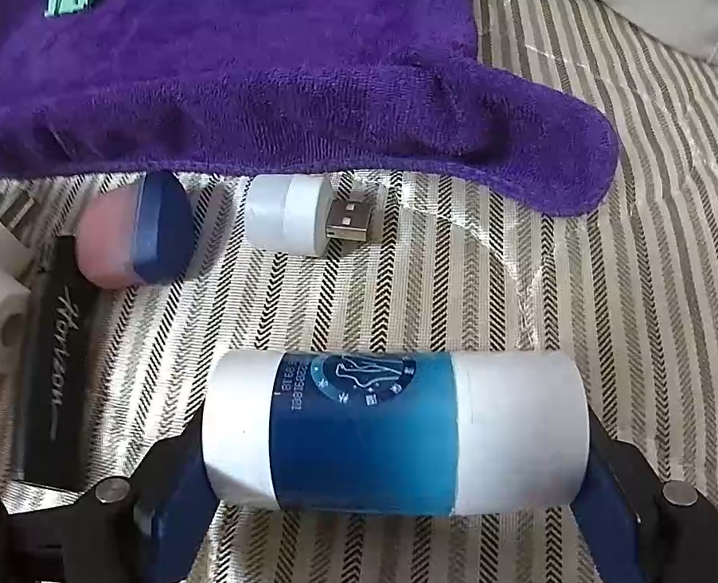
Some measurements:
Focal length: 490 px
the surface at column 624, row 502 camera depth: 6.9cm.
the surface at column 485, row 305 distance from the surface at column 559, row 75: 11.2cm.
straight-line distance the surface at column 267, row 41 to the surface at column 399, row 324: 14.1cm.
the surface at column 390, row 472 camera depth: 8.5cm.
